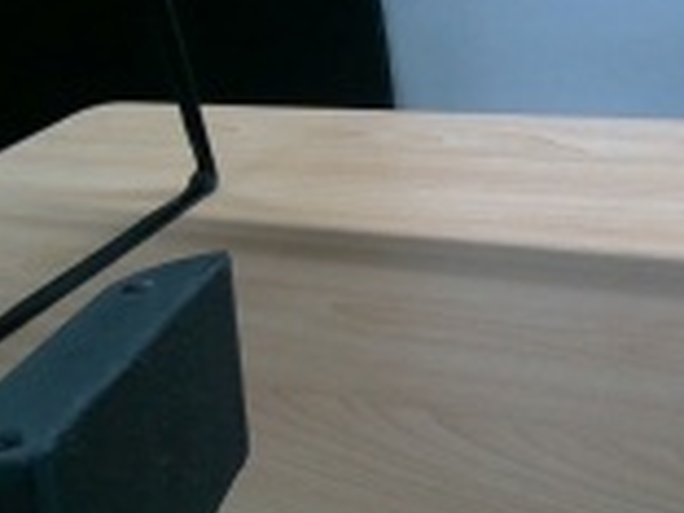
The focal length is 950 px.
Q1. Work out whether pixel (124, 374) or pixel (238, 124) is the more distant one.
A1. Out of pixel (124, 374) and pixel (238, 124), the one further from the camera is pixel (238, 124).

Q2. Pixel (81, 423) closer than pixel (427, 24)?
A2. yes

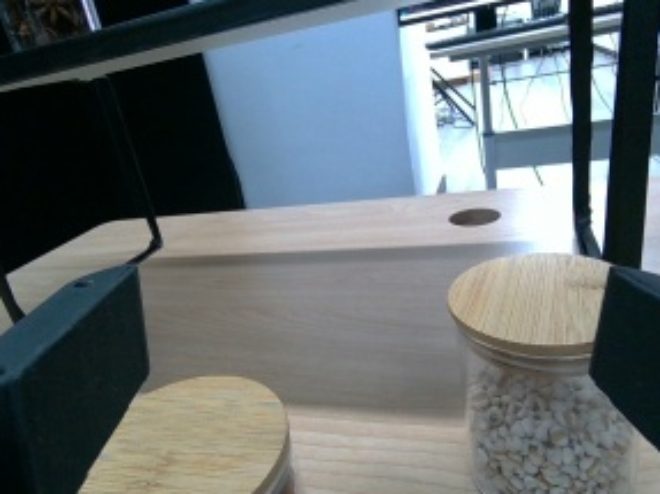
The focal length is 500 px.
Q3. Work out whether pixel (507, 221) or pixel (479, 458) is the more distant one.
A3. Out of pixel (507, 221) and pixel (479, 458), the one further from the camera is pixel (507, 221).

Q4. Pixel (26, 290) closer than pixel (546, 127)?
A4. yes

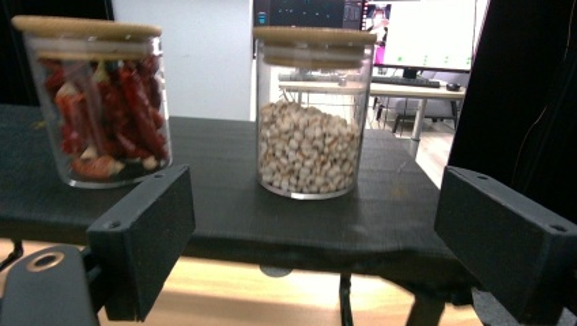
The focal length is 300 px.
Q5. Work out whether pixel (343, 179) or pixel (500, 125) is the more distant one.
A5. Out of pixel (343, 179) and pixel (500, 125), the one further from the camera is pixel (500, 125).

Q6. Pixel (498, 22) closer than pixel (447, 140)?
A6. yes

